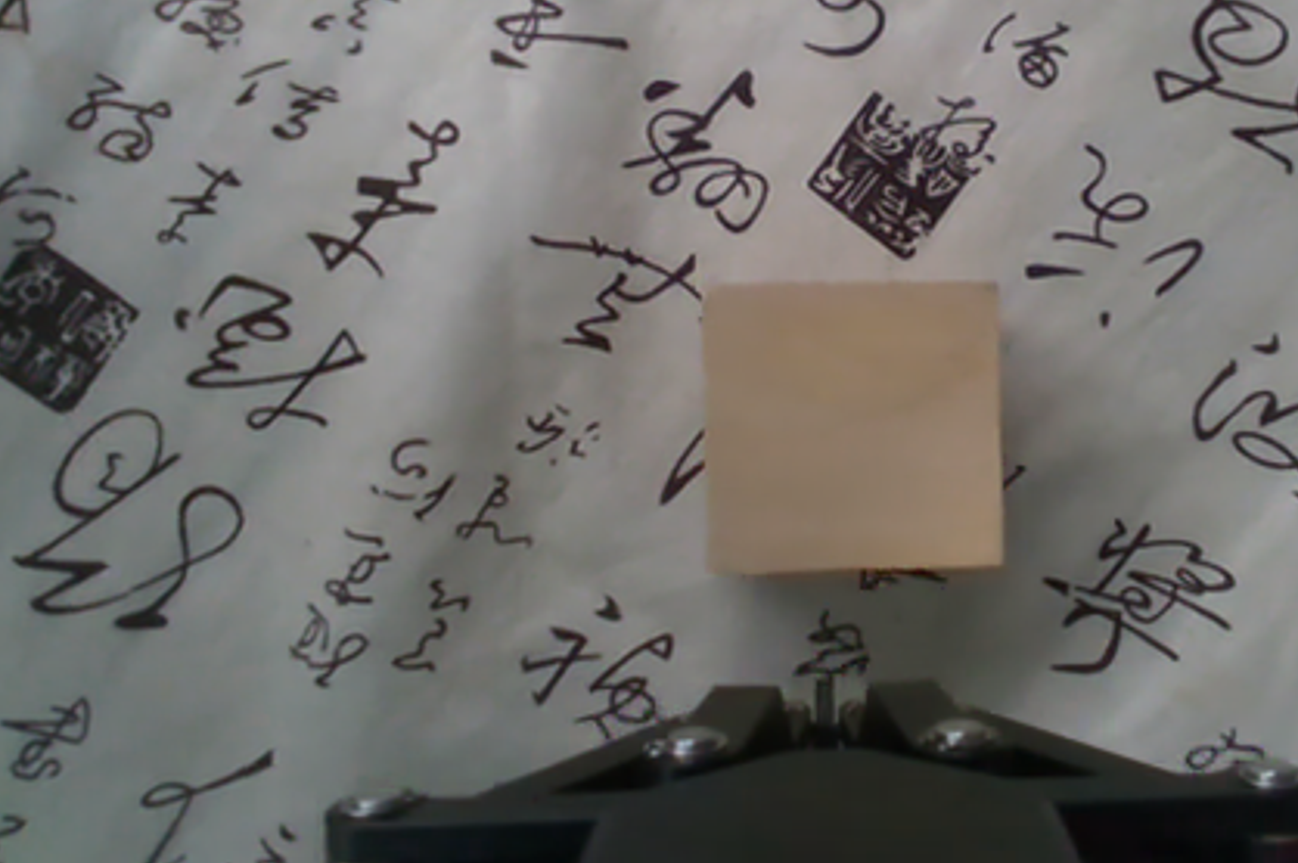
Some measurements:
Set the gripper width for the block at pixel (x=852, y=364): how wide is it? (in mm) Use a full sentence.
A grasp on the block at pixel (x=852, y=364) requires a jaw opening of about 59 mm.
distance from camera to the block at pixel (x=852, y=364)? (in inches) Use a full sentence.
Seen from the camera, the block at pixel (x=852, y=364) lies at a depth of 11.1 in.
